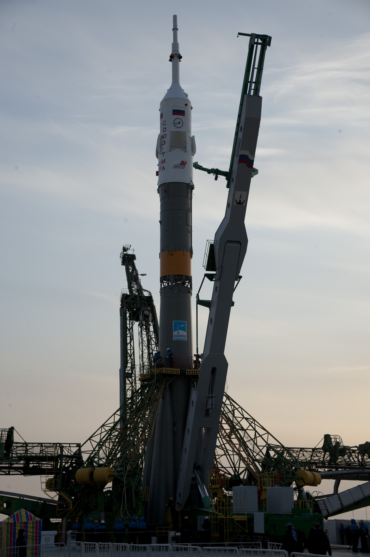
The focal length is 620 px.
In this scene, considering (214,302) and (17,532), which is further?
(214,302)

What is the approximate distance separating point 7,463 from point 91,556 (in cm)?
1721

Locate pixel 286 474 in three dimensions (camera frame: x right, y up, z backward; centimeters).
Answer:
(543, -1053, -3341)

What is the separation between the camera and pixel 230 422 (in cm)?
3494

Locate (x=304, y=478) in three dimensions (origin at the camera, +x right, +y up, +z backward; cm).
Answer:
(623, -1036, -3231)

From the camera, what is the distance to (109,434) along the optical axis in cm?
3550

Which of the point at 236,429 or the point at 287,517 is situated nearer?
the point at 287,517

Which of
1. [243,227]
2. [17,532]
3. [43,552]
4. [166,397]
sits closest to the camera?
[17,532]

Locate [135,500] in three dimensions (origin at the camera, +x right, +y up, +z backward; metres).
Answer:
(-2.48, -11.01, -30.94)

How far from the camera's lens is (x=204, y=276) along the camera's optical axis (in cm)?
3114

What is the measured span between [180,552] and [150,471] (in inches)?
773

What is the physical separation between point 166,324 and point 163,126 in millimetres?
12158

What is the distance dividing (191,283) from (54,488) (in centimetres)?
1413

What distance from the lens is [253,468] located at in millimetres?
33938

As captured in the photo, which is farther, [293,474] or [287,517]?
[293,474]

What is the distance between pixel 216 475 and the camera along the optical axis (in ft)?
110

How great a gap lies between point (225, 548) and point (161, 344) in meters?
20.2

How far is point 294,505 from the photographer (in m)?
28.5

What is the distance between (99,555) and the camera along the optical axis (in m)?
19.8

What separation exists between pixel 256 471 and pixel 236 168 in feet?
53.3

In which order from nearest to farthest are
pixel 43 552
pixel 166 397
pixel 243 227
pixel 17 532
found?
pixel 17 532
pixel 43 552
pixel 243 227
pixel 166 397

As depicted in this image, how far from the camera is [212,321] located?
3045cm

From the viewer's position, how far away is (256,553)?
22875mm
